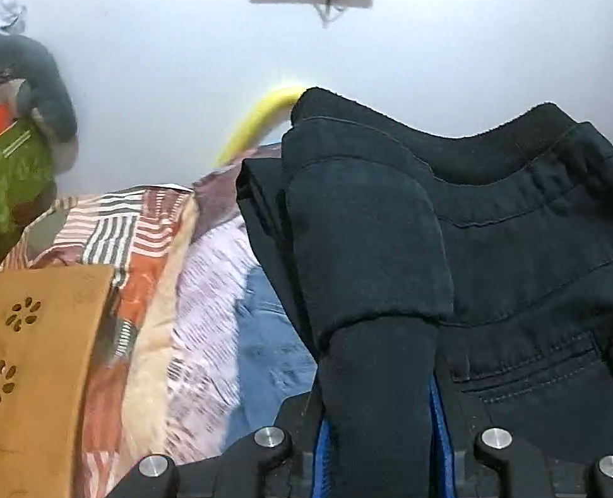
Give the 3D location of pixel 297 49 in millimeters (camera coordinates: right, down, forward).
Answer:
(-61, -695, 1239)

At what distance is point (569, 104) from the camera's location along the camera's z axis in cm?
140.6

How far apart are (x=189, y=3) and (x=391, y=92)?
82.1 cm

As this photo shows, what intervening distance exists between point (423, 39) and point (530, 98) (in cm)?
57.2

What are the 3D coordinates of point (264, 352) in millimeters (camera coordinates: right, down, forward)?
(-50, 114, 425)

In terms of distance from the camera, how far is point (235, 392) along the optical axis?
0.41 metres

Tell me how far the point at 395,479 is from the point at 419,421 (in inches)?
0.59

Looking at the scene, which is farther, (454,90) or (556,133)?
(454,90)

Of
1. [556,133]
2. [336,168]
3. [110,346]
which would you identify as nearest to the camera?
[336,168]

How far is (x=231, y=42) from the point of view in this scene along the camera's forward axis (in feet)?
3.93

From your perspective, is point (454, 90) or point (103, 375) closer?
point (103, 375)

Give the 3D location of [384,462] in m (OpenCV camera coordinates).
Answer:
(0.015, 0.047, 0.074)

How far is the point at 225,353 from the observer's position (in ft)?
1.50

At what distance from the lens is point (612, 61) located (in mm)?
1256

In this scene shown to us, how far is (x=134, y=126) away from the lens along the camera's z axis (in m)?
1.33

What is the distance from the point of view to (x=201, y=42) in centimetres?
118.6

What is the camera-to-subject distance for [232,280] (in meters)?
0.53

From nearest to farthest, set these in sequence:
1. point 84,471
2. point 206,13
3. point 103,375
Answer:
point 84,471
point 103,375
point 206,13

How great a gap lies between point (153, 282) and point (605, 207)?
72.4 centimetres

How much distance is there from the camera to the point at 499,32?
1.21m

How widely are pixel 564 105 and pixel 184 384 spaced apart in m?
1.83

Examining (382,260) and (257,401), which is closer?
(382,260)

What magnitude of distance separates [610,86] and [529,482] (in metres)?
2.09
